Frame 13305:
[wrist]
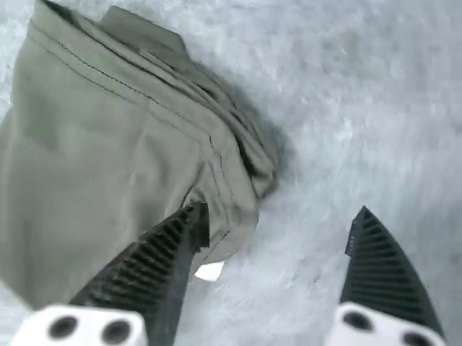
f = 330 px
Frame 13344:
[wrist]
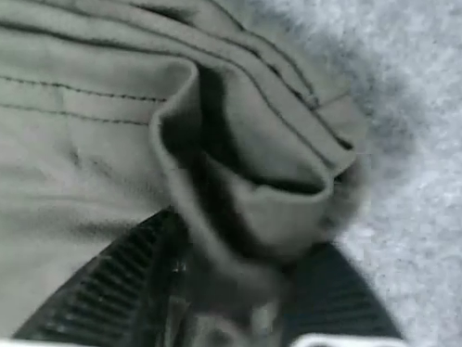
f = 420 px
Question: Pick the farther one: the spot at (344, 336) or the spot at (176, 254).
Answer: The spot at (176, 254) lies farther out.

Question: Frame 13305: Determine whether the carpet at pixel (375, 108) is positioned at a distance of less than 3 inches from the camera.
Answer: No.

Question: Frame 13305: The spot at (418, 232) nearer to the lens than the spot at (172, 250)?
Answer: No.

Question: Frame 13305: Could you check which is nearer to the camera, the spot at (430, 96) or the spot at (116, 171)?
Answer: Pretty sure it's the spot at (430, 96).

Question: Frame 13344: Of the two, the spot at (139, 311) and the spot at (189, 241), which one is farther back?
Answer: My answer is the spot at (189, 241).

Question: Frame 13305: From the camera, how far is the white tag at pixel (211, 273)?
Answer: It's roughly 8.3 inches from the lens.

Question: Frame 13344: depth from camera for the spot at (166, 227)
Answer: About 4.7 inches.

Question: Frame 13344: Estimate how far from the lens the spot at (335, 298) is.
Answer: Estimated at 3.8 inches.

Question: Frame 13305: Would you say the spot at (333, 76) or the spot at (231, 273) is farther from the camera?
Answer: The spot at (231, 273).

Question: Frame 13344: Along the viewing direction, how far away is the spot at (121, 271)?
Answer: That's 4.0 inches.

